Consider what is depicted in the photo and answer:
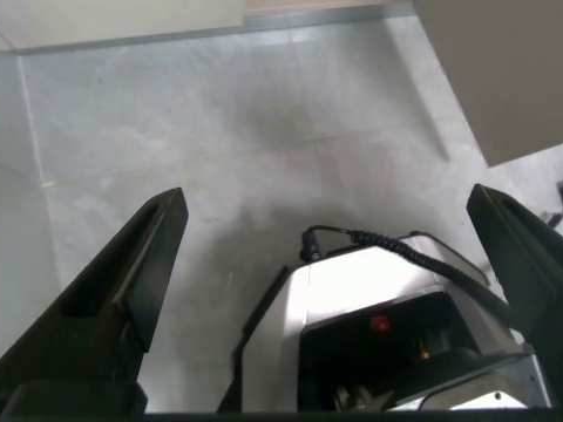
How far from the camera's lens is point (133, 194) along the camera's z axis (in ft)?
2.430

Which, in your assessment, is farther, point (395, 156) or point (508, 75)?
point (395, 156)

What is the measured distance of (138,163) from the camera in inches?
29.24

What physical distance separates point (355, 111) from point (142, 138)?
44.2 centimetres

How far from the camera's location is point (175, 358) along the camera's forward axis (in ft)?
2.452

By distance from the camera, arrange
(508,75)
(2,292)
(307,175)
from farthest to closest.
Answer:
(307,175), (508,75), (2,292)

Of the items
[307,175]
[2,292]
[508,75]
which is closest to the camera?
[2,292]

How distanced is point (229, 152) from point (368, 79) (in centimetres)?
35.2

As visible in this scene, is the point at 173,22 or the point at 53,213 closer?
the point at 173,22

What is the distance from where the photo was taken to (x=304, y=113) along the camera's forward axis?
2.652ft

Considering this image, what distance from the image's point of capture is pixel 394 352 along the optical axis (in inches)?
22.64

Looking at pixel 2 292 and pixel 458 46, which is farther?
pixel 458 46

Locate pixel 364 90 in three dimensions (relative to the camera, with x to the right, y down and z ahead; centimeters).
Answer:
(18.3, -26.5, 83.8)

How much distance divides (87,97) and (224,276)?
0.422m

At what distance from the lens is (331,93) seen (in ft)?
2.699

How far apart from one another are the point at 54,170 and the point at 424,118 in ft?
2.514

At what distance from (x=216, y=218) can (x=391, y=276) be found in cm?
36.3

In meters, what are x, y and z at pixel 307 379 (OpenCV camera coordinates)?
(0.039, 0.243, 0.548)

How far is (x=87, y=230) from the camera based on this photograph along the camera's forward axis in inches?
28.56

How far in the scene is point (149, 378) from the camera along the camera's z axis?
2.404ft

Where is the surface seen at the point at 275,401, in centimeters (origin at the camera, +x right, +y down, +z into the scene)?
(-0.9, 26.9, 53.7)

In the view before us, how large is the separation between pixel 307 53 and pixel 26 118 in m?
0.549

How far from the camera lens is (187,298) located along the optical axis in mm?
756
